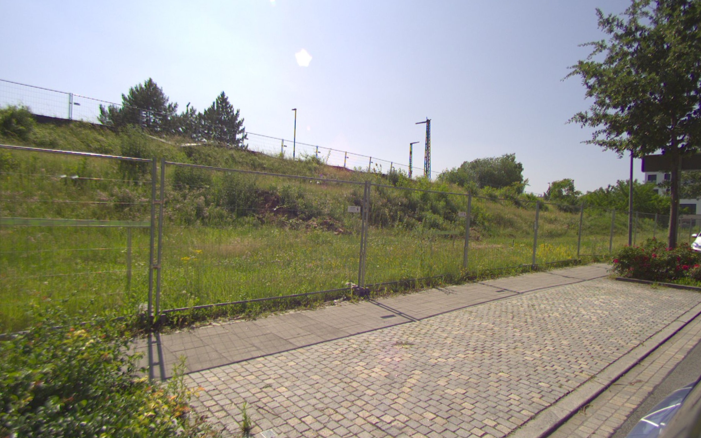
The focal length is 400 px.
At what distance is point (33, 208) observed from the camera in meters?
9.90

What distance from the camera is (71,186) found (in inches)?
482

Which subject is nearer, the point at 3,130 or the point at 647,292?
the point at 647,292

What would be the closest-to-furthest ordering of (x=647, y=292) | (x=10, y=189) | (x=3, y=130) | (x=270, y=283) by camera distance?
(x=270, y=283) → (x=647, y=292) → (x=10, y=189) → (x=3, y=130)

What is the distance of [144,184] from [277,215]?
19.7 feet

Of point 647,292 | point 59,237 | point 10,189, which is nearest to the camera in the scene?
point 59,237

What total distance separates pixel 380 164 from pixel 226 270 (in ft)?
63.0

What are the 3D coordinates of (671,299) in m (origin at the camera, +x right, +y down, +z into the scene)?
(6.25, 1.51, 8.07)

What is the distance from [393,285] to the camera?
7.70 m

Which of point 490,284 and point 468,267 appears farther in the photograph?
point 468,267

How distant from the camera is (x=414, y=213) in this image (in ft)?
82.2

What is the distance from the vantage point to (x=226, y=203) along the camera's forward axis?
15818 mm

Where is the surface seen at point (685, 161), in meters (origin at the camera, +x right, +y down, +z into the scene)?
(9.70, -1.61, 12.04)

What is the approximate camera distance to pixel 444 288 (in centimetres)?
812

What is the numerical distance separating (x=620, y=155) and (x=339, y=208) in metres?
11.4

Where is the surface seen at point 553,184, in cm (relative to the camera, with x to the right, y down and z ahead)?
(3949, -637, 7974)

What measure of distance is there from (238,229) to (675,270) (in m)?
12.4

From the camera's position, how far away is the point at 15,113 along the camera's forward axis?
694 inches

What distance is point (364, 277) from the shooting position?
7.48 metres

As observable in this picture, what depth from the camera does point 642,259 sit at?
1065 cm

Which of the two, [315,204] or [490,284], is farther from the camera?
[315,204]

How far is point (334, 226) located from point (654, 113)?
37.4 feet

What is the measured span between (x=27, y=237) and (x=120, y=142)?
27.8 ft
